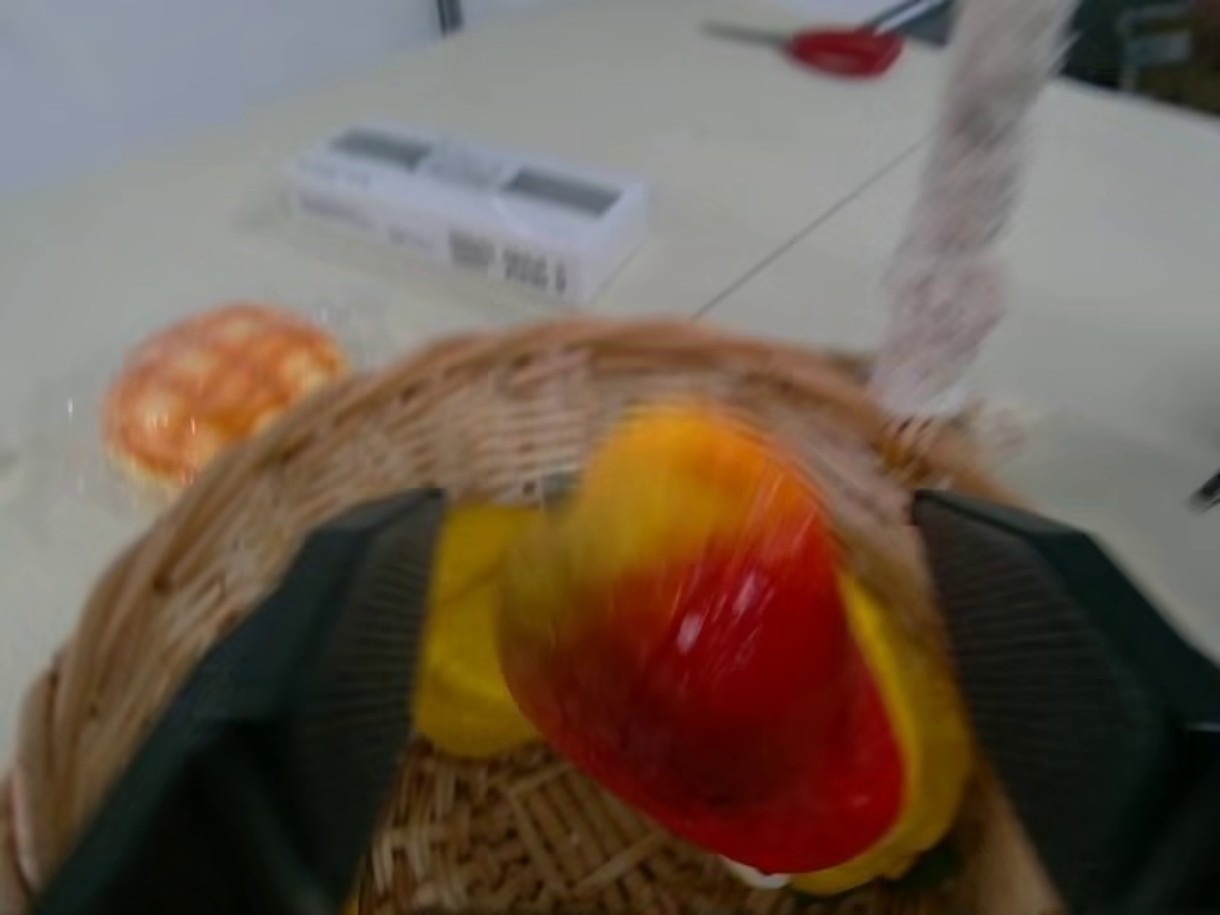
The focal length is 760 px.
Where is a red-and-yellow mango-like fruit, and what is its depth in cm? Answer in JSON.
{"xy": [679, 649], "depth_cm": 9.7}
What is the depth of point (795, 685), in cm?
9.8
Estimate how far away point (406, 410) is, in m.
0.201
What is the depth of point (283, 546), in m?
0.195
